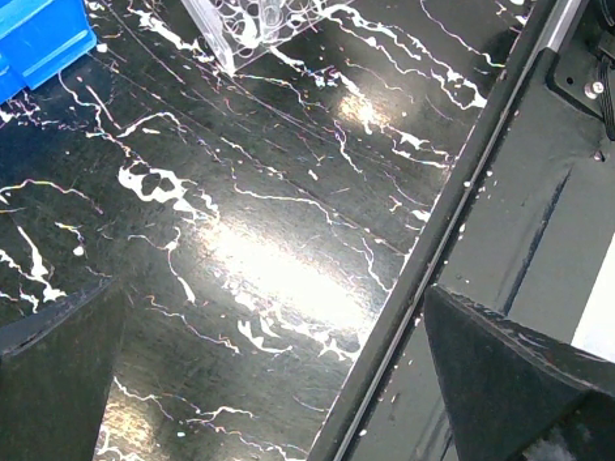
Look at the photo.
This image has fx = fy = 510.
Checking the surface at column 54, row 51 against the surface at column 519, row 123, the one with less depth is the surface at column 54, row 51.
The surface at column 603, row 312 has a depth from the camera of 40.6 cm.
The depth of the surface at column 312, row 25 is 37.3 cm.
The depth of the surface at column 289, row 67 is 36.5 cm.
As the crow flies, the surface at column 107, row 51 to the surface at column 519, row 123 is 31.1 cm.
